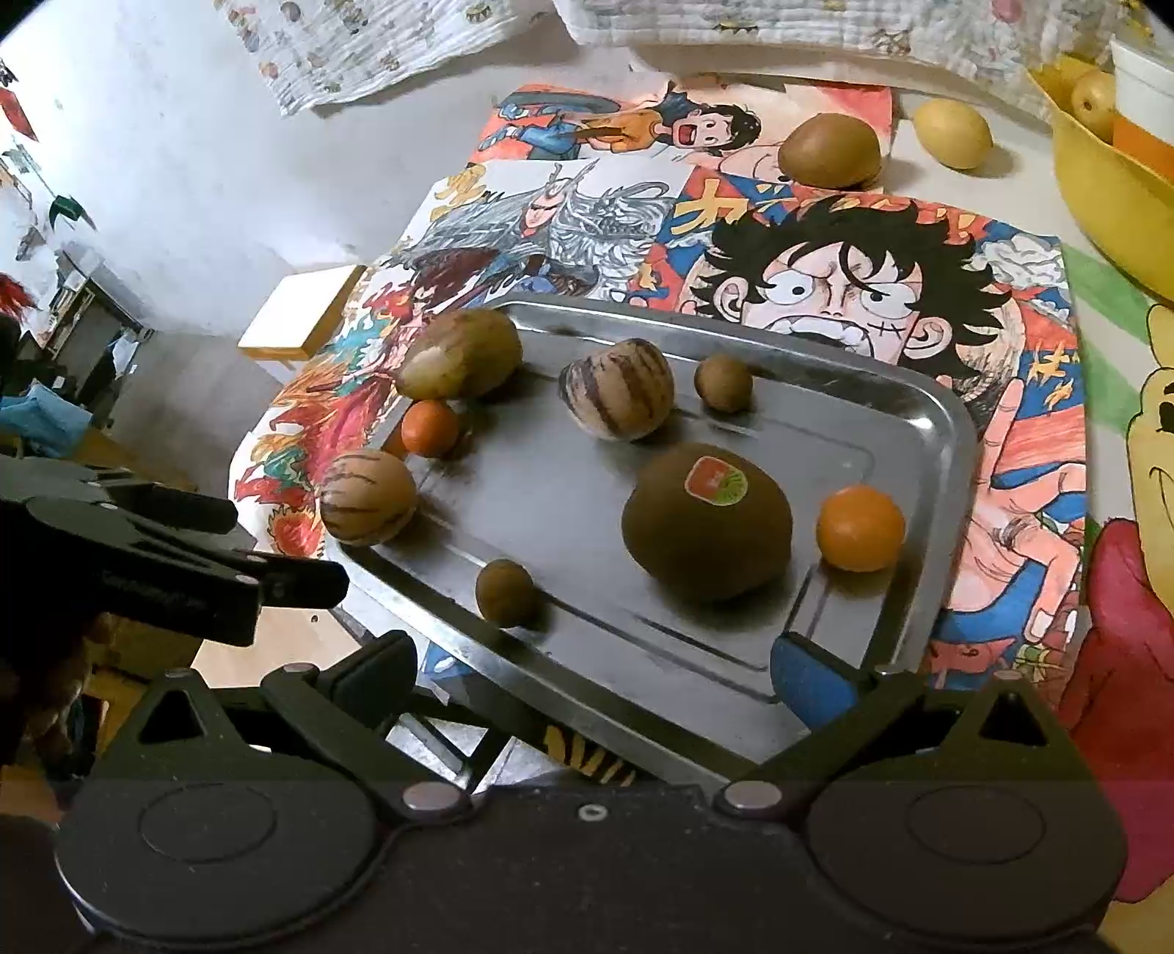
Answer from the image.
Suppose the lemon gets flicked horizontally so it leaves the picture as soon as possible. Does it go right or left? Right.
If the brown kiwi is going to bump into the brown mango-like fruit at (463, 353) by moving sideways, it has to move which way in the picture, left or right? Left.
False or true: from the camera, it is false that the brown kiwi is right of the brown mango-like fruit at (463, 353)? False.
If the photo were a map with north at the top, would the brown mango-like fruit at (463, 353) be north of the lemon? No.
